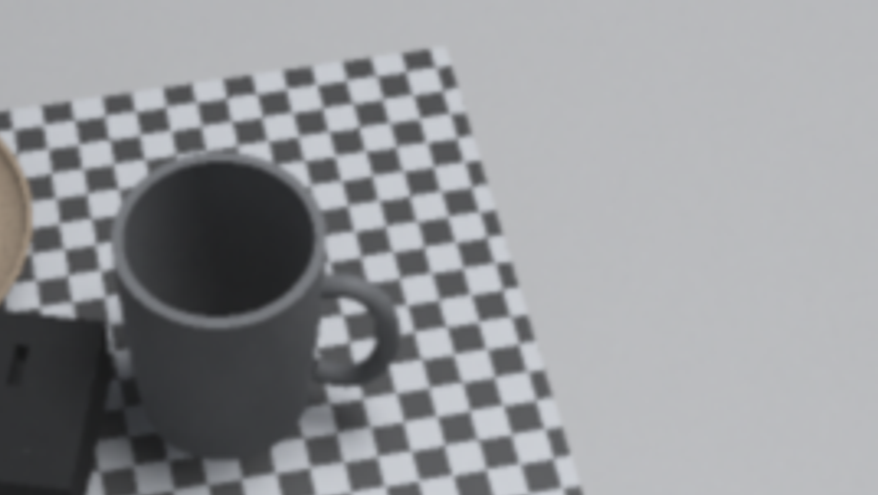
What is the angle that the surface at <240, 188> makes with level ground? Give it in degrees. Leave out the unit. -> 89
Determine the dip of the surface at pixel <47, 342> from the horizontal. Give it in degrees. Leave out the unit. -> 1
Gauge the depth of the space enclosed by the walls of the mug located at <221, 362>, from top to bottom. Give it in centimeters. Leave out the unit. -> 10.8
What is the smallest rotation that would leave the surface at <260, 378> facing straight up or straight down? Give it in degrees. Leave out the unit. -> 87
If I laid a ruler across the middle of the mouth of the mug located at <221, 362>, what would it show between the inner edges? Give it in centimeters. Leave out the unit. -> 7.4
